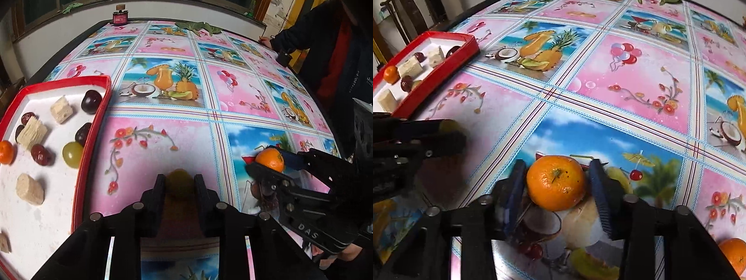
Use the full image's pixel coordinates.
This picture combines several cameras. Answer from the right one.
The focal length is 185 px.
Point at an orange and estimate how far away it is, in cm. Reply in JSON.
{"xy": [555, 182], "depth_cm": 9.6}
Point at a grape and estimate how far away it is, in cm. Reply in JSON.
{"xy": [448, 125], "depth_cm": 14.3}
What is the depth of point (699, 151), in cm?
12.3
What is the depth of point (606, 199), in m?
0.079
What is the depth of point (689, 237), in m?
0.046
